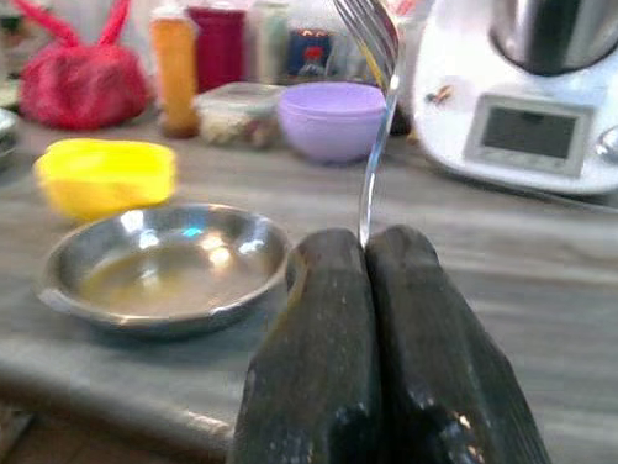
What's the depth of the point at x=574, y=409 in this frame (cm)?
25.6 centimeters

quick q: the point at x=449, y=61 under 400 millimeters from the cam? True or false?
false

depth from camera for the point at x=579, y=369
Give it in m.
0.285 meters

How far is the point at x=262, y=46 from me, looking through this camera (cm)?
83.3 centimeters

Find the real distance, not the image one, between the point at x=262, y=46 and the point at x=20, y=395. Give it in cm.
68.8 centimeters

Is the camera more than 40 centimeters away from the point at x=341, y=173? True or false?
true

